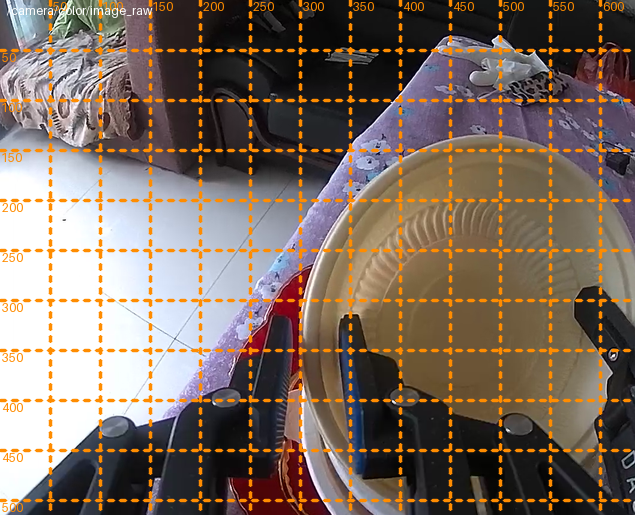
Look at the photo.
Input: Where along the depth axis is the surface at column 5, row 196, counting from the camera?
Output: From where the picture was taken, the surface at column 5, row 196 is about 51.9 inches away.
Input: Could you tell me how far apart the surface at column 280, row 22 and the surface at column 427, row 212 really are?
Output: distance from the surface at column 280, row 22 to the surface at column 427, row 212 is roughly 49.0 inches
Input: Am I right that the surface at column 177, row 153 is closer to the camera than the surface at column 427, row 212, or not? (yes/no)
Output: no
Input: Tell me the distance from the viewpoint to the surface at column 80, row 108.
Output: Relative to the camera, the surface at column 80, row 108 sits at a depth of 47.9 inches.
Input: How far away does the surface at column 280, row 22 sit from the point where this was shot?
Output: Measured from the camera, the surface at column 280, row 22 is 42.7 inches away.
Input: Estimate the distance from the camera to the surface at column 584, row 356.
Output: The depth of the surface at column 584, row 356 is 5.3 inches.
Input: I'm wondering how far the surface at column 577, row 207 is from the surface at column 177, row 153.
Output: The distance separating the surface at column 177, row 153 and the surface at column 577, row 207 is roughly 54.3 inches.
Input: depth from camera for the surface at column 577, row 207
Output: The surface at column 577, row 207 lies at roughly 5.0 inches from the camera.
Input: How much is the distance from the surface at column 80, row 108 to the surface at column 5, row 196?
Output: Between the surface at column 80, row 108 and the surface at column 5, row 196, the distance is 25.8 inches.
